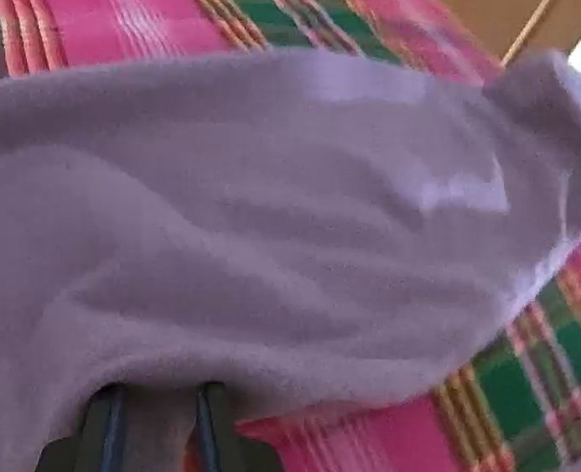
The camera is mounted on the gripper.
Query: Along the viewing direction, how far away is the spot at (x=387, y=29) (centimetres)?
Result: About 40.0 centimetres.
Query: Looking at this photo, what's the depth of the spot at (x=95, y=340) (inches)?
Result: The spot at (x=95, y=340) sits about 5.2 inches away.
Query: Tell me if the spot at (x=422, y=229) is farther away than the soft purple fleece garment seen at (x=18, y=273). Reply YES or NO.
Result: YES.
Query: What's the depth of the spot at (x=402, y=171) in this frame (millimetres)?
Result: Depth: 252 millimetres.
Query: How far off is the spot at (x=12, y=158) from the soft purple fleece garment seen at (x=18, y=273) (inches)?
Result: About 2.0 inches, straight-line.
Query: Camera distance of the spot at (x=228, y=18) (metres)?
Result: Maybe 0.313 metres.
